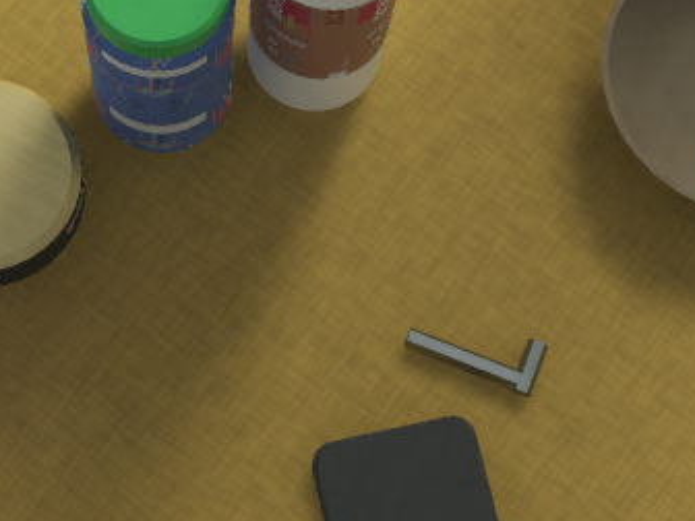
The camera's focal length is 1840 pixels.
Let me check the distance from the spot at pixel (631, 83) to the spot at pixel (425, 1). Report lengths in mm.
99 mm
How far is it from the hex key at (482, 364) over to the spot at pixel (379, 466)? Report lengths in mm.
62 mm
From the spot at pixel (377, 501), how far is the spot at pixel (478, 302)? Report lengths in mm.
98 mm
